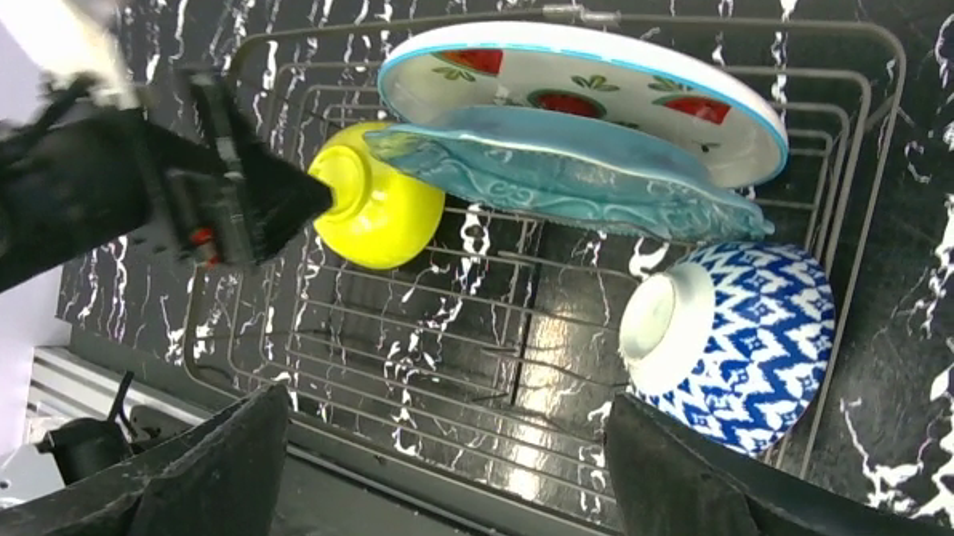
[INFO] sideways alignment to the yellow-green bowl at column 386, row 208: 0.039 meters left
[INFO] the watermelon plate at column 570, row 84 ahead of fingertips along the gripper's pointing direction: 0.191 meters
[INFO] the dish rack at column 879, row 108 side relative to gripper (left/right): right
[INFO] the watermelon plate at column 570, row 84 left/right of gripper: right
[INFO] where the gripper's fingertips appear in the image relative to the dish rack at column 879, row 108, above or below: below
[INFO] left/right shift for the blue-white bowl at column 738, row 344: 0.129 meters right
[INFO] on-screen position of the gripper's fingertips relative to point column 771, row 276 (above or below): below
